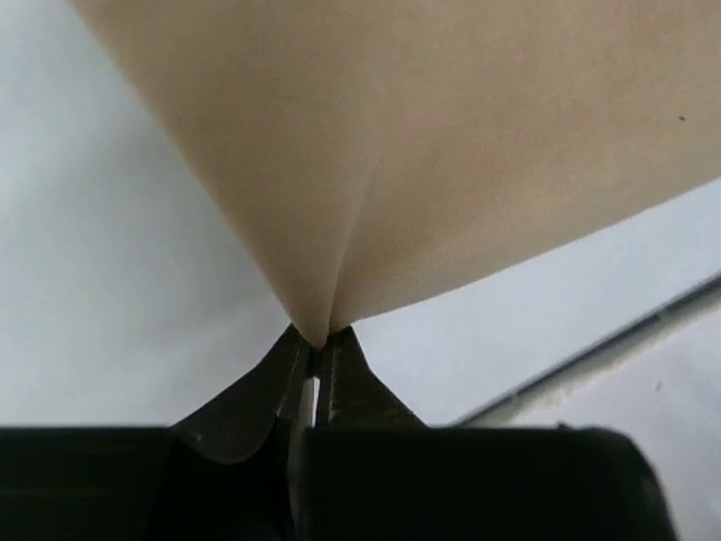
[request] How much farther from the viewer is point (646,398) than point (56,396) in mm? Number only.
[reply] 136
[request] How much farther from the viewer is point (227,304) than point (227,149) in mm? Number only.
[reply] 47
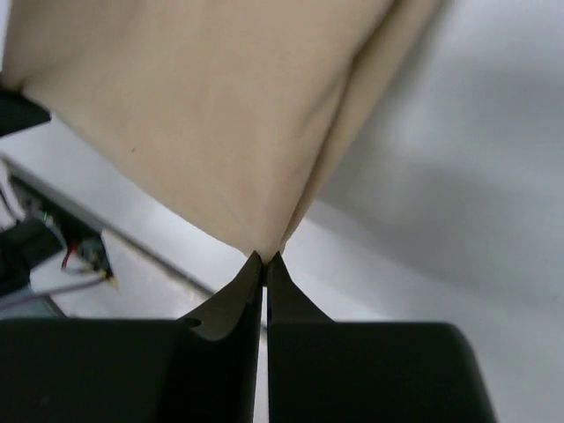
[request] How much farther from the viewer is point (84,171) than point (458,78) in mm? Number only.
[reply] 227
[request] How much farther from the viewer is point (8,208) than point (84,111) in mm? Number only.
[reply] 369
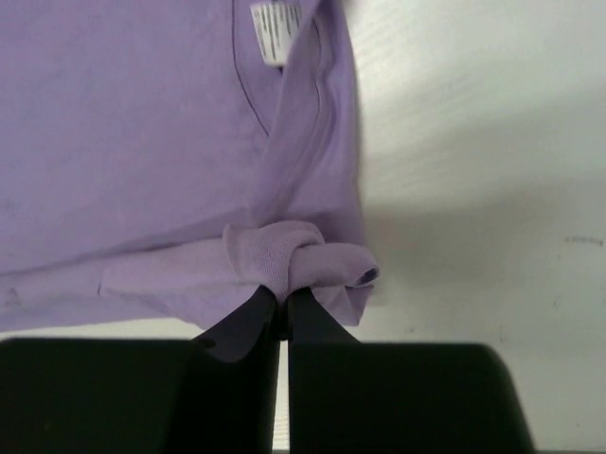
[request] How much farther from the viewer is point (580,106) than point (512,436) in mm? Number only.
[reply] 122
